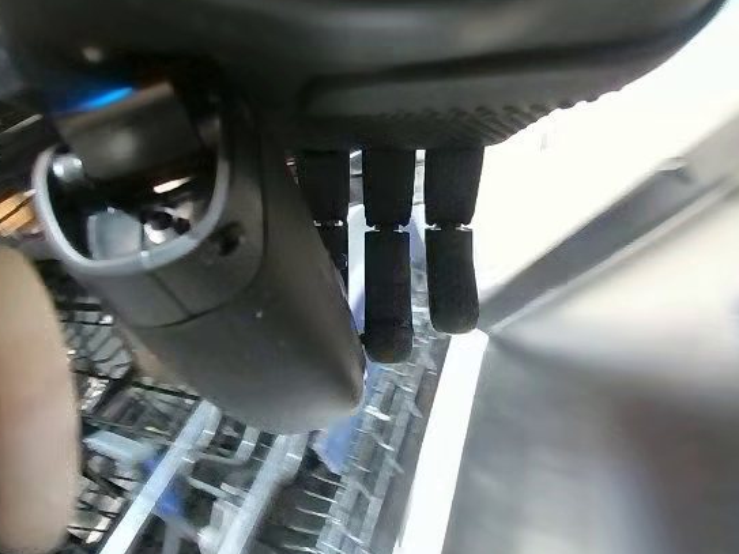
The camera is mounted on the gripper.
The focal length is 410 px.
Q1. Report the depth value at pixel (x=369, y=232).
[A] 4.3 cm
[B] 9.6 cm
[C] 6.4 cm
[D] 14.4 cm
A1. D

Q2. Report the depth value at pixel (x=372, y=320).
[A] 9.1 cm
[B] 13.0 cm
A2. B

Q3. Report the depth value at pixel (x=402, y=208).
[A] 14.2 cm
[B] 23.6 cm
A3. A

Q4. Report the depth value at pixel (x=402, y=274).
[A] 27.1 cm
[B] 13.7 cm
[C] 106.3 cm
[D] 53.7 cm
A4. B

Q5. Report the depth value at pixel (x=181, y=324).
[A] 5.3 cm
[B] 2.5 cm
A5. A

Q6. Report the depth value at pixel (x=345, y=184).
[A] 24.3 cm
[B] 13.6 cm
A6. B

